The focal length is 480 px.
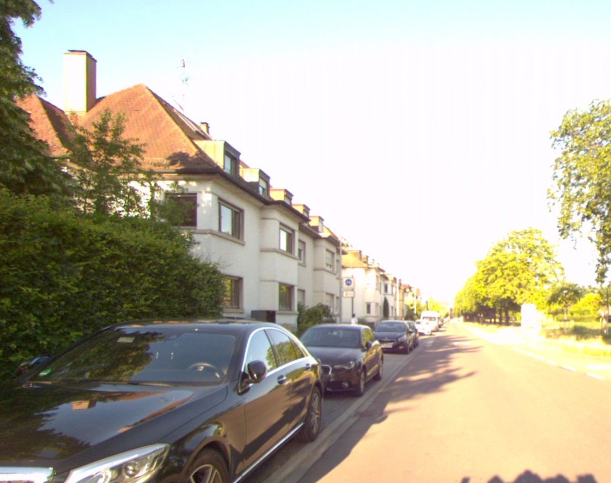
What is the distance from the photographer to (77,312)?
29.3 ft

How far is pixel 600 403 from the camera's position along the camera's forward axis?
741cm

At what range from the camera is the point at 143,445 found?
319 centimetres

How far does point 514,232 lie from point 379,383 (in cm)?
4733

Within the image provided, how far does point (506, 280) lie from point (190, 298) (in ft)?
164

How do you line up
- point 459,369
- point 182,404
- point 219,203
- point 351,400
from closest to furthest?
point 182,404 < point 351,400 < point 459,369 < point 219,203

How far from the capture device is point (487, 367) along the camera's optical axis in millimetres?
14635

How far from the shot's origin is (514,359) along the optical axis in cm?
1687

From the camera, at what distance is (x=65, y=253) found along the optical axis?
8992 millimetres

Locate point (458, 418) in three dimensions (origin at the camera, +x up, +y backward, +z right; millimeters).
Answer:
(-2876, -7403, 2474)

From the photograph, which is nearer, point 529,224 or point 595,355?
point 595,355

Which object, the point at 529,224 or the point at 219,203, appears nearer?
the point at 219,203

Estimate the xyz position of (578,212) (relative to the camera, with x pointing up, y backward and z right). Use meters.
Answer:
(1.29, -16.04, 9.86)

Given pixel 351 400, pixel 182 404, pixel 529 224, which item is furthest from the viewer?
pixel 529 224

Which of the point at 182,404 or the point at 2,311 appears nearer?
the point at 182,404

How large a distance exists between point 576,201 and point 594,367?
22.9 feet

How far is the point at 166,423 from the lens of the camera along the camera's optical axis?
141 inches

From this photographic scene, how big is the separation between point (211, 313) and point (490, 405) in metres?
7.39

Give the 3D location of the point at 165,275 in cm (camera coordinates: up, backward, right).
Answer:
(-75, -1128, -260)

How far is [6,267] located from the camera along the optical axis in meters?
7.73

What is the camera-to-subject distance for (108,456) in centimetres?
307

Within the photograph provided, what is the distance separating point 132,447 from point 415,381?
402 inches

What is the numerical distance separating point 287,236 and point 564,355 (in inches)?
651
